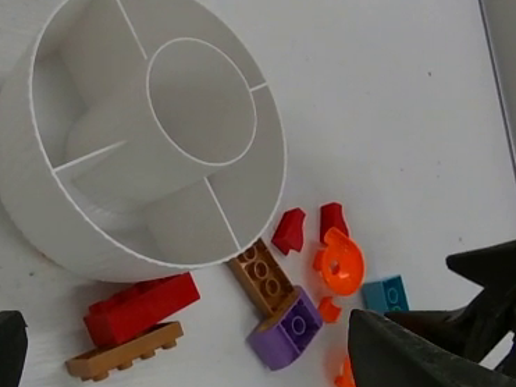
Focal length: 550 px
Suppose the red brick at (141, 308) is dragged straight away from the brown brick at (260, 279). Which way does it move in the camera's view, right or left?
Left
Counting everything to the gripper's right as seen by the camera, is the brown brick at (260, 279) one of the things counted?
Yes
If the robot shifts sideways to the camera's right, does it go away from or toward the brown plate at (124, 351)?
Away from
Using only one horizontal arrow key, which one, left or right, walks a crosshair from the red brick at (141, 308) onto the purple brick at (285, 330)?
Right
